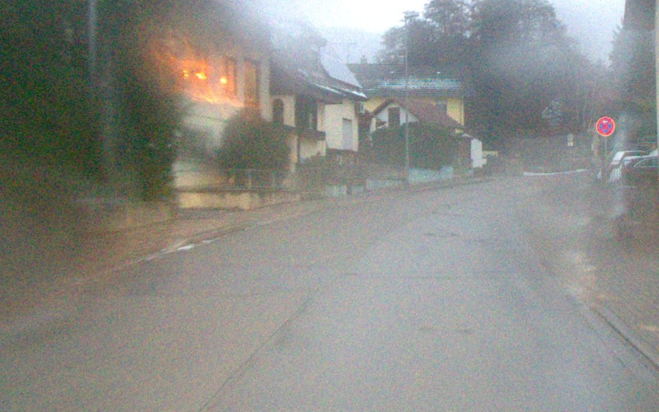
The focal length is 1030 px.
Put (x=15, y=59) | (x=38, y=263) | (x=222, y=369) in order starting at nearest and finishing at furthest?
(x=222, y=369) → (x=38, y=263) → (x=15, y=59)

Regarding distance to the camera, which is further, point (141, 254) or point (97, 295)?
point (141, 254)

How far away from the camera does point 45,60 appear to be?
66.3 feet

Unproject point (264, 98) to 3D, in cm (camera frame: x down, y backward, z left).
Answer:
(-391, -3923, 242)

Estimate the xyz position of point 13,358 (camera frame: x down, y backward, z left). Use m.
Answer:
(1.16, -8.55, 2.51)

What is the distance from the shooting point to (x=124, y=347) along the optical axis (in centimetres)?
894

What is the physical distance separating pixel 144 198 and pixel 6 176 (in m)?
3.46

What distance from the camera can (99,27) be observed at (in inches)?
869

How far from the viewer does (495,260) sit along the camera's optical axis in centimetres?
1696

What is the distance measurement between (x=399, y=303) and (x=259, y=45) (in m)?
28.1

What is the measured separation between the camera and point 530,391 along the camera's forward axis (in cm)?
723

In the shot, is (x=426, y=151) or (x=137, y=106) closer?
(x=137, y=106)

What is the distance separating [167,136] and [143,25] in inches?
94.0

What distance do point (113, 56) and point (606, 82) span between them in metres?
18.0

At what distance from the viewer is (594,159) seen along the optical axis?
1315 inches

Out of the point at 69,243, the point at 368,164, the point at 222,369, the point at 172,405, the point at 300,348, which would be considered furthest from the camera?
the point at 368,164

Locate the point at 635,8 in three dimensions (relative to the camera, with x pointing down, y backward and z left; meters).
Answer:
(-6.26, -33.46, -10.15)

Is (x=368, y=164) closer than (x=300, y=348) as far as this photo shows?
No

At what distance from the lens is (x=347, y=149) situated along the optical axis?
50.2 metres

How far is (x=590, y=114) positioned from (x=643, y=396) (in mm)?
27369

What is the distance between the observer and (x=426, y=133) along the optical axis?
53.6 metres

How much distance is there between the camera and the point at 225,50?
35.5 meters

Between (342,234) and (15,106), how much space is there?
692cm
